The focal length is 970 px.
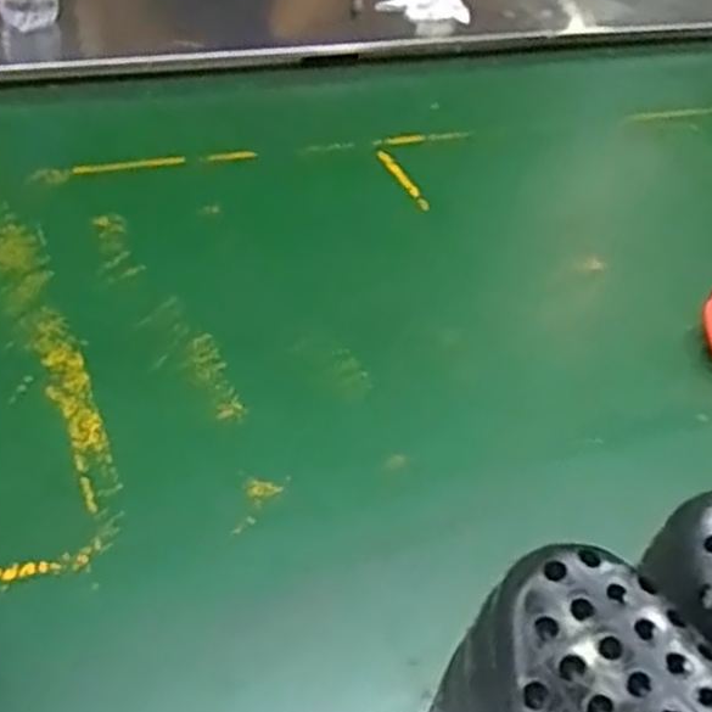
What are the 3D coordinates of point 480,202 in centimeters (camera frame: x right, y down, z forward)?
(12.9, -16.0, 102.0)

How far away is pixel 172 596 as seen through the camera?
57.7cm

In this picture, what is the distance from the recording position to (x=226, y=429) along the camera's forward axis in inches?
26.92

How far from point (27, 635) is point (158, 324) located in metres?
0.281

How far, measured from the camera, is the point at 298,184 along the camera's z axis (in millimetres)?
957

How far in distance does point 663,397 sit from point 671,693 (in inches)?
18.90

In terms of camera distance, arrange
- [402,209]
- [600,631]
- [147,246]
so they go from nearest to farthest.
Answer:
[600,631] < [147,246] < [402,209]

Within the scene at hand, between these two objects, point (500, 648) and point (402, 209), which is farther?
point (402, 209)

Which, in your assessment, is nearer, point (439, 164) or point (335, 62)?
point (439, 164)

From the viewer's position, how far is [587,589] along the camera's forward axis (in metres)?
0.361

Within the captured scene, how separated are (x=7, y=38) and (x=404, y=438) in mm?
741

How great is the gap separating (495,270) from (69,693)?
1.947 ft

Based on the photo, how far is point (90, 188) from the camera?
870mm

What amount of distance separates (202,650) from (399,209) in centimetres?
53.4

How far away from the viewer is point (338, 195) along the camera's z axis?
0.965 meters

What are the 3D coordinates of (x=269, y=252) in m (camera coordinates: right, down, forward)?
(-0.083, -0.098, 0.921)

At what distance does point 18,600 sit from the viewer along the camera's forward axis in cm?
55.5

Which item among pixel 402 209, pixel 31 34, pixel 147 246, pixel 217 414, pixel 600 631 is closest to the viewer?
pixel 600 631

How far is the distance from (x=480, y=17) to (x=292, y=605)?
0.968 m

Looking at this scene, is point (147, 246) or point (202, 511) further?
point (147, 246)

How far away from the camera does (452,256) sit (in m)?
0.964

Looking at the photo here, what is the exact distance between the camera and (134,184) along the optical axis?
34.81 inches

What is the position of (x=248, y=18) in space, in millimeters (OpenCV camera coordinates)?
(-219, -684, 1967)
